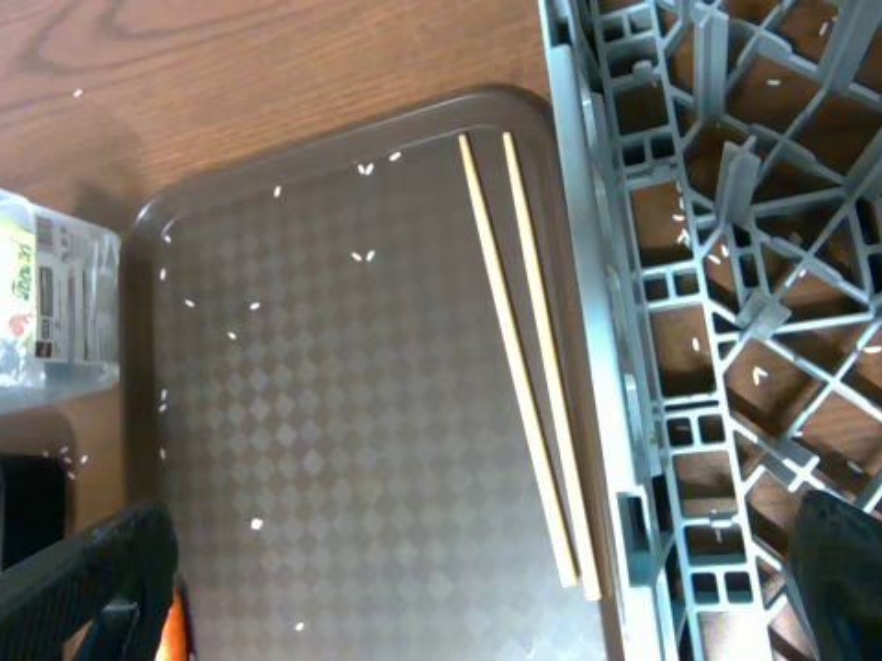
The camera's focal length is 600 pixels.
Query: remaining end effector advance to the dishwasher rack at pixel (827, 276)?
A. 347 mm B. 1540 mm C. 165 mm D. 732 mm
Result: C.
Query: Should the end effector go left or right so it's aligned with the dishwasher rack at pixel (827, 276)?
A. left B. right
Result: B.
